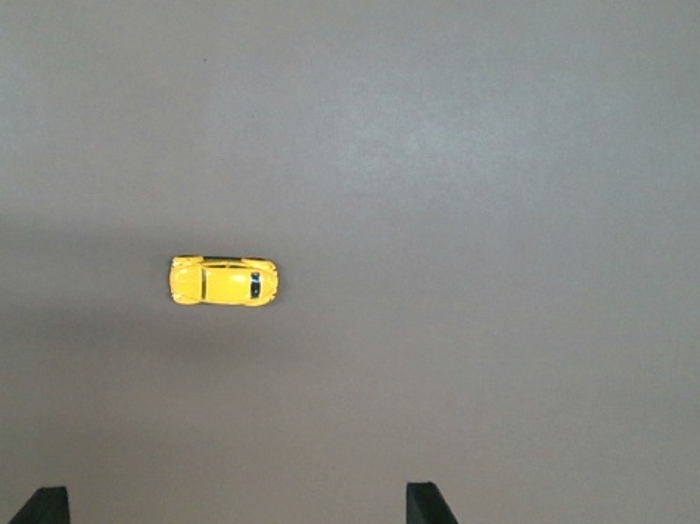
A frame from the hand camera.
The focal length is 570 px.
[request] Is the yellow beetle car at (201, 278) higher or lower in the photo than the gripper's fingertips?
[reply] Higher.
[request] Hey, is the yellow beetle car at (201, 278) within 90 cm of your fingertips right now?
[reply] Yes.
